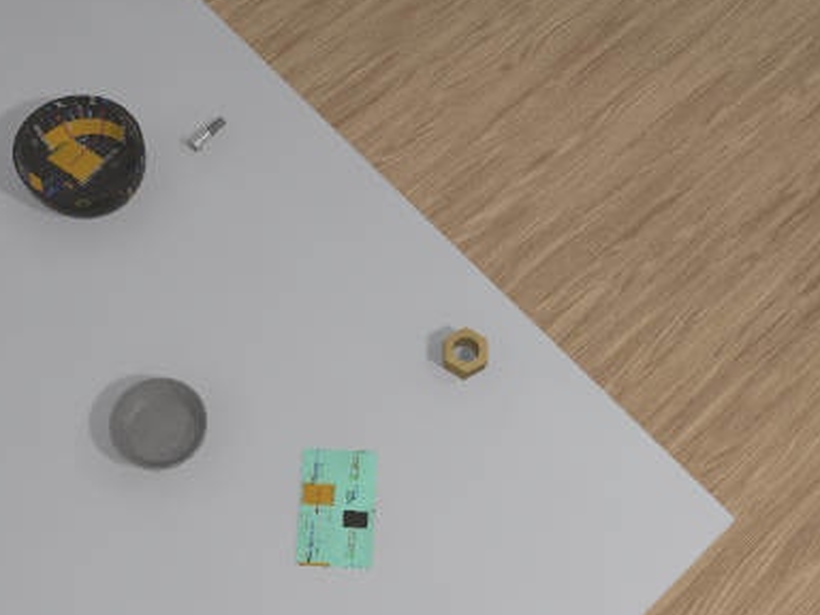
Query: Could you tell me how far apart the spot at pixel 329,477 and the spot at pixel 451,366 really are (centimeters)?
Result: 12.4
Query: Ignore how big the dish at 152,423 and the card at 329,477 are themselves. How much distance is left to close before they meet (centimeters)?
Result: 7.2
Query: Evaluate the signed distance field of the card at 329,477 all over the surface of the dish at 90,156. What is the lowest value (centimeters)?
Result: 24.2
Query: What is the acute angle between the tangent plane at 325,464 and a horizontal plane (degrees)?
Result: 0
